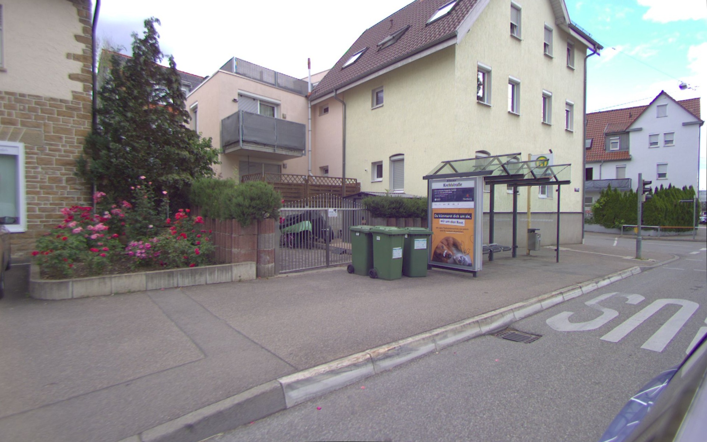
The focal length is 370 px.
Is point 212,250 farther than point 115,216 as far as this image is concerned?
No

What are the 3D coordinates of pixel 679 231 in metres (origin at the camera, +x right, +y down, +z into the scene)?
(26.76, 1.10, 29.54)

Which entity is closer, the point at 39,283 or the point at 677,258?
the point at 39,283

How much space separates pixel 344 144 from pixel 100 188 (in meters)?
10.2

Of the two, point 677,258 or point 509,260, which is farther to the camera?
point 677,258

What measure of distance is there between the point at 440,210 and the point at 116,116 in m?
8.27

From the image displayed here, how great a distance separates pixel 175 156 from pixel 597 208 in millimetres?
31061

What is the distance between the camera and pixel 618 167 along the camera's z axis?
3663 centimetres

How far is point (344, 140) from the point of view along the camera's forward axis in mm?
17363

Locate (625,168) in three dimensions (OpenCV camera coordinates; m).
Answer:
(27.56, -4.59, 36.40)

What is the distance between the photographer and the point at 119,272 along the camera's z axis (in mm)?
6006

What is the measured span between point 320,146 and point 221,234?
38.7 ft

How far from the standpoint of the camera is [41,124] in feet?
29.7

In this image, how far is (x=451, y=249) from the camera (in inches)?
336

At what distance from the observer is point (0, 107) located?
338 inches

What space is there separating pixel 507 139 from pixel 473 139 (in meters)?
2.26

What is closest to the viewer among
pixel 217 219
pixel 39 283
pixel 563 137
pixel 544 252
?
pixel 39 283

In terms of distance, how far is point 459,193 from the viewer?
837 cm

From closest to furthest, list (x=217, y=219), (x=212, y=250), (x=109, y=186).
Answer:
(x=212, y=250)
(x=217, y=219)
(x=109, y=186)

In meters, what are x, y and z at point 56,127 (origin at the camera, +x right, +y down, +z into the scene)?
(-7.39, -2.17, 9.26)

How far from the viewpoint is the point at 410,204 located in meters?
10.6

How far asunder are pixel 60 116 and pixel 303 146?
8.77m

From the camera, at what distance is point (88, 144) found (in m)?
9.64
